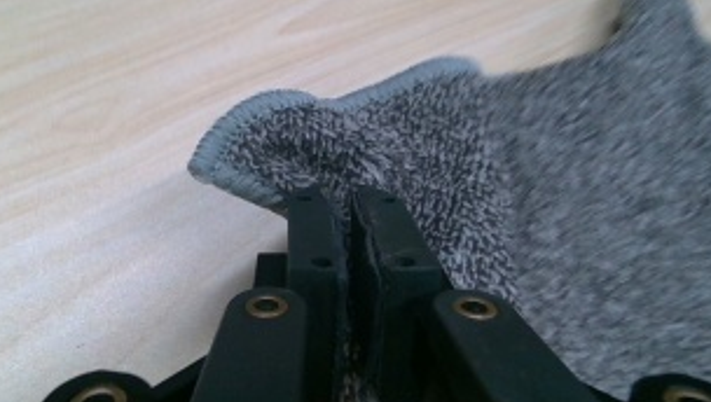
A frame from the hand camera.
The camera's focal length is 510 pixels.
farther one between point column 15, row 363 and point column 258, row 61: point column 258, row 61
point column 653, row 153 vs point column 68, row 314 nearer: point column 68, row 314
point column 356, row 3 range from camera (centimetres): 20.1
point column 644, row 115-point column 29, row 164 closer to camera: point column 29, row 164
